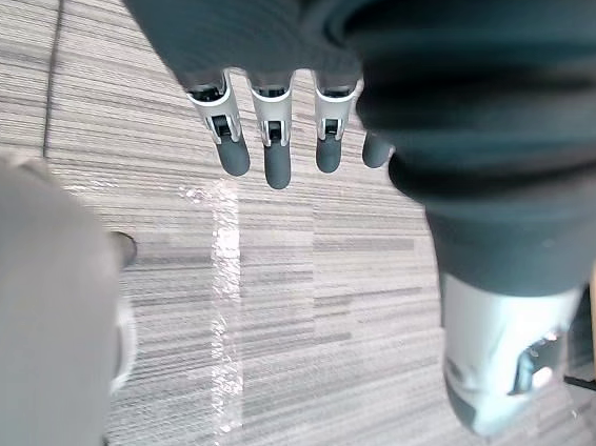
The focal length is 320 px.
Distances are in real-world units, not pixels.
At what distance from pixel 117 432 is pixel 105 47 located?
0.57 m

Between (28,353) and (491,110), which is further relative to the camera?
(28,353)

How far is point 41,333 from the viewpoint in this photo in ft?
0.38

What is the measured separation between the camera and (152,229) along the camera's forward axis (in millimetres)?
495

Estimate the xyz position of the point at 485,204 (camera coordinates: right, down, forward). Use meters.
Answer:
(0.030, -0.003, 0.050)

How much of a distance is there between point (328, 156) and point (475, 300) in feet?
0.41

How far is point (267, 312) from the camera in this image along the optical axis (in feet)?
1.93

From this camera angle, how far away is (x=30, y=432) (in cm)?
11.3

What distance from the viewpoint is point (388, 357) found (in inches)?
28.83

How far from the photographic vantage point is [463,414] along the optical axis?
0.08 metres

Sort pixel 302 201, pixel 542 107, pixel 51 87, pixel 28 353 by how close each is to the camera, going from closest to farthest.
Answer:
pixel 542 107 < pixel 28 353 < pixel 51 87 < pixel 302 201

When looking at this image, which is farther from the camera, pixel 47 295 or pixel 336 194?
pixel 336 194

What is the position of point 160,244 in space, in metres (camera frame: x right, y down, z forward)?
(-0.218, 0.034, 0.500)

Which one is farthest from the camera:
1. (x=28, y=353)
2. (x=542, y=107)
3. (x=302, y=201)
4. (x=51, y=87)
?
(x=302, y=201)

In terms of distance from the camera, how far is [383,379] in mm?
722

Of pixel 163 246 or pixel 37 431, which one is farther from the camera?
pixel 163 246

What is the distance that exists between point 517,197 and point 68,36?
0.60 metres

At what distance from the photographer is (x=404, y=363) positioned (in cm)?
75.7

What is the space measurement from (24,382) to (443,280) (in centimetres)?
14.1

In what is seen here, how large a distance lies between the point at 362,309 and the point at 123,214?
0.51 m

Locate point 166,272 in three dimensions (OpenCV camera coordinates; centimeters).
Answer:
(-20.9, 7.9, 50.3)

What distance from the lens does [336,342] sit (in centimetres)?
66.2

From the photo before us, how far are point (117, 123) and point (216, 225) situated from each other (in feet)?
0.70
